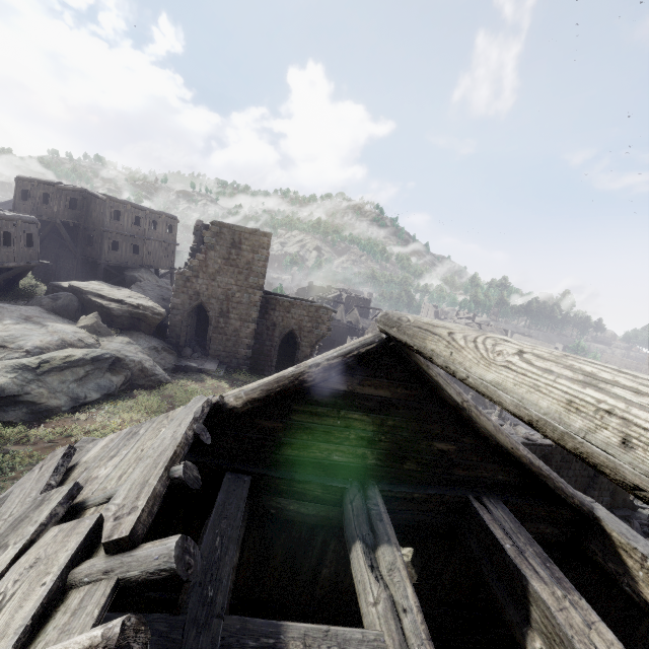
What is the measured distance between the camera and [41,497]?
10.2ft

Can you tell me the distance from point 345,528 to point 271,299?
70.6 feet

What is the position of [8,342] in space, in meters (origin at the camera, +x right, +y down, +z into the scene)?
(-13.63, 0.77, 14.00)

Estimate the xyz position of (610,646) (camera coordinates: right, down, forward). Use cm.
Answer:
(304, 341, 344)

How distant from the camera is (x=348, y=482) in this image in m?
5.38

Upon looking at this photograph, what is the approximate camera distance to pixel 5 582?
2234mm

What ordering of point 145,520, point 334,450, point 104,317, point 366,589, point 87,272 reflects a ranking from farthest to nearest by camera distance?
point 87,272, point 104,317, point 334,450, point 366,589, point 145,520

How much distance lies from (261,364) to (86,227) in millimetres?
20197

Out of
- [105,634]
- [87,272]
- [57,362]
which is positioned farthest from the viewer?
[87,272]

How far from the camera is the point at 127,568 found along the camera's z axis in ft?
7.26

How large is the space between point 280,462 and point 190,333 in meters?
21.1

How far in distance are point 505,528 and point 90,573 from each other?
17.1 feet

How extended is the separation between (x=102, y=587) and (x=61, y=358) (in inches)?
609

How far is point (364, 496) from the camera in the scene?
16.9 feet

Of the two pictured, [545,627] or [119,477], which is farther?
[545,627]

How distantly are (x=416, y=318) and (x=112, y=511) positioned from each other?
352 centimetres

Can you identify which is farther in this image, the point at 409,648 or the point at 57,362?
the point at 57,362

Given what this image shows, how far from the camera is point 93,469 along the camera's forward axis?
392 cm

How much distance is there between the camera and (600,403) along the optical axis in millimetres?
1278

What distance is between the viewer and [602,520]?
5641 millimetres

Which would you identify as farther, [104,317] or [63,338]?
[104,317]

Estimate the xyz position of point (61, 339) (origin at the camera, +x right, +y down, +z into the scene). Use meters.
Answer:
(-12.61, 0.70, 15.55)

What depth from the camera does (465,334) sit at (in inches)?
103
